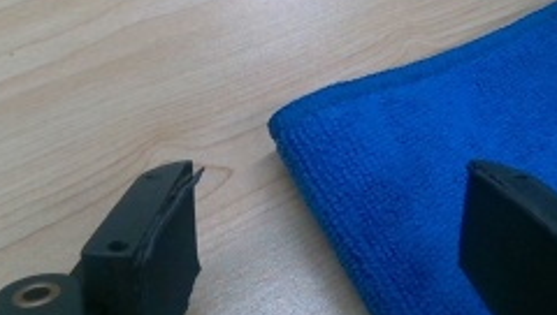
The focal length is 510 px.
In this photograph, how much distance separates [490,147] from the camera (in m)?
0.14

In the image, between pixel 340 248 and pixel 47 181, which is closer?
pixel 340 248

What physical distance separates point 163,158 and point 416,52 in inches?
3.60

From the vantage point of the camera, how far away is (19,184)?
0.13 meters

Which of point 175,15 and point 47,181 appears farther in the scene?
point 175,15

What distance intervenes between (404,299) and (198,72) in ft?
0.31

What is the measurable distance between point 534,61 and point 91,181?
140 millimetres

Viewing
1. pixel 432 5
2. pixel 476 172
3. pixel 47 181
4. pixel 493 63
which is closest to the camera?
pixel 476 172

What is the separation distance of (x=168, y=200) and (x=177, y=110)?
6.9cm

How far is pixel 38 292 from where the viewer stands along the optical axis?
6.7 cm

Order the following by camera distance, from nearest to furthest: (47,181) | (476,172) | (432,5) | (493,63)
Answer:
(476,172), (47,181), (493,63), (432,5)

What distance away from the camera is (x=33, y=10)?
165 millimetres

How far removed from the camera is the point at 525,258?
0.08 m

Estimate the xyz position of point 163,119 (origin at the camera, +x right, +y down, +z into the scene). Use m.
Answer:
(-0.034, -0.011, 0.148)

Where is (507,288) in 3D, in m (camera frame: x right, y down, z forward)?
(0.038, 0.022, 0.083)

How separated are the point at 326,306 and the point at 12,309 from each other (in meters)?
0.08

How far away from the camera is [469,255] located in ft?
0.31

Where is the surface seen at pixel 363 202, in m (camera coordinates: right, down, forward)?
(0.019, 0.010, 0.112)

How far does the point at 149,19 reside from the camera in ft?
0.55

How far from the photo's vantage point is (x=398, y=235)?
109 millimetres

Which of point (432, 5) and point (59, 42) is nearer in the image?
point (59, 42)

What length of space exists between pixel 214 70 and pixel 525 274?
0.360 feet

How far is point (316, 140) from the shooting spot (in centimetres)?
11.7
